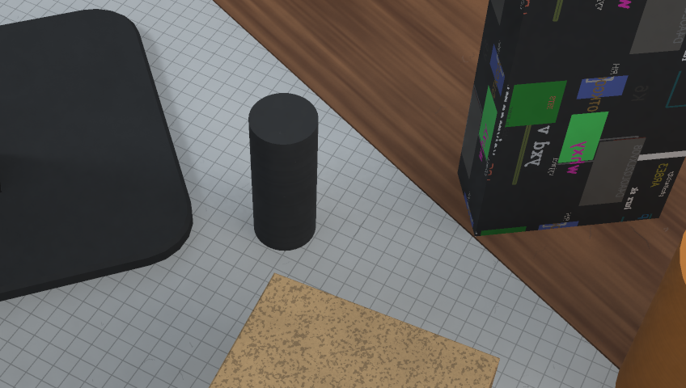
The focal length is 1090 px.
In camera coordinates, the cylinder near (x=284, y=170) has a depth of 45.5 cm.
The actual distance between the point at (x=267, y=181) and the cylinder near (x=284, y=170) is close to 1.2 cm.
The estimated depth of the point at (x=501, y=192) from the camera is 48.3 cm.
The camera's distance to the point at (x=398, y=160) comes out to 53.5 cm.
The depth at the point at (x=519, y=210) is 49.6 cm.
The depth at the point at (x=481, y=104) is 47.1 cm.
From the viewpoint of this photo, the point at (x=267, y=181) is 46.3 cm away.
